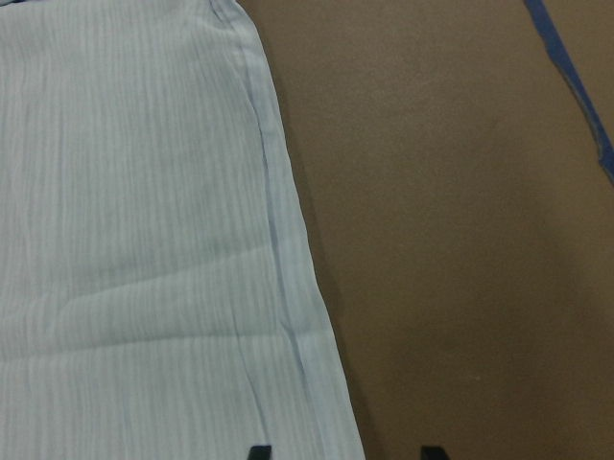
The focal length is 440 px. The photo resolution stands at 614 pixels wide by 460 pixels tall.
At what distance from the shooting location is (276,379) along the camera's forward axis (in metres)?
0.196

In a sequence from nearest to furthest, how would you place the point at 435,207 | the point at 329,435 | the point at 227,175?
1. the point at 329,435
2. the point at 435,207
3. the point at 227,175

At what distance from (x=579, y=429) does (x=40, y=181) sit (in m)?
0.291

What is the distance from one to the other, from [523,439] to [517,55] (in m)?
0.190

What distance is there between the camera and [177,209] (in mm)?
234

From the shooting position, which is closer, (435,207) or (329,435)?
(329,435)

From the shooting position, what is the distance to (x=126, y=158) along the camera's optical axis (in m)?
0.250

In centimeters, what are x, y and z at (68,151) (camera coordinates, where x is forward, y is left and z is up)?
(25.7, 13.9, 4.4)

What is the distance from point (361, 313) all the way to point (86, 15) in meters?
0.262

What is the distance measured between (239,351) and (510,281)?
0.126 meters

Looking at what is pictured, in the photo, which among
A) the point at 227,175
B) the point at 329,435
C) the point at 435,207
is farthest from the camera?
the point at 227,175

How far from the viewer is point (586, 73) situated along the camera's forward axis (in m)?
0.229

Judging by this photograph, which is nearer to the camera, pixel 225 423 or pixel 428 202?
pixel 225 423

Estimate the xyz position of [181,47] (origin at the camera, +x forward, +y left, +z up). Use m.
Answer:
(0.270, 0.077, 0.110)

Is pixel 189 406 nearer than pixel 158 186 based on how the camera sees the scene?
Yes

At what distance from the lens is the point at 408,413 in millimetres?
185

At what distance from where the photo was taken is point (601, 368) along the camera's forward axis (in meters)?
0.181

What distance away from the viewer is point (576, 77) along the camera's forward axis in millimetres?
229

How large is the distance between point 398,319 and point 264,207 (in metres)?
0.086

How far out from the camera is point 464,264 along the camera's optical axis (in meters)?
0.204

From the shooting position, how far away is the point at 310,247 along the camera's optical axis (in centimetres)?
21.7

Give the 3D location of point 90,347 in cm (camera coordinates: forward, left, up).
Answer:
(21.3, 10.5, -5.7)
